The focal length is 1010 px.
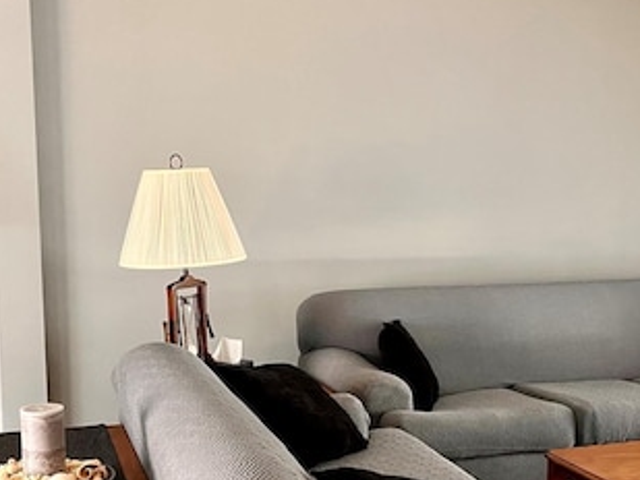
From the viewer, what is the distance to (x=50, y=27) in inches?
170

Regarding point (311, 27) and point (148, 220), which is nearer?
point (148, 220)

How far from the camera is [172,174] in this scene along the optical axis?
3403mm

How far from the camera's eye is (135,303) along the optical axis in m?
4.48

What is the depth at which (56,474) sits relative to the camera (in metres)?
2.27

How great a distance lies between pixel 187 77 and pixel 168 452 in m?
2.58

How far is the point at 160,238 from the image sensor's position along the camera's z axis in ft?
11.1

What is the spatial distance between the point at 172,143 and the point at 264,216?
51 centimetres

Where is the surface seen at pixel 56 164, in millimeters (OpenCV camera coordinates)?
(-1098, -311, 4359)

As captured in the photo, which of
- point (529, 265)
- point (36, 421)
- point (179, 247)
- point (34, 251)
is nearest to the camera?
point (36, 421)

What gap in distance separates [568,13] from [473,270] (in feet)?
4.41

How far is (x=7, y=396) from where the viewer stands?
4.24 metres

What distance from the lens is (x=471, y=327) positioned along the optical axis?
4.50 metres

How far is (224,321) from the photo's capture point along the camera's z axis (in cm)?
458

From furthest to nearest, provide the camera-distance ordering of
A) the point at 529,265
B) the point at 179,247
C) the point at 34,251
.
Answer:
the point at 529,265 > the point at 34,251 > the point at 179,247

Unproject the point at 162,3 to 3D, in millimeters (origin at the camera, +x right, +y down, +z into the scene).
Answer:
(-661, -999, 4427)

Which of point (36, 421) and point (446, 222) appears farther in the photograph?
point (446, 222)

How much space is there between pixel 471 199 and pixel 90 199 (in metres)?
1.78

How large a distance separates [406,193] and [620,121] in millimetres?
1225

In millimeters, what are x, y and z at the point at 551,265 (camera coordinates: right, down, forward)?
(1178, 131, 5053)

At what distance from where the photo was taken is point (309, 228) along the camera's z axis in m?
4.66

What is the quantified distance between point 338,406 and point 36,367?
156 cm

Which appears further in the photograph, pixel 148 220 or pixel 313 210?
pixel 313 210
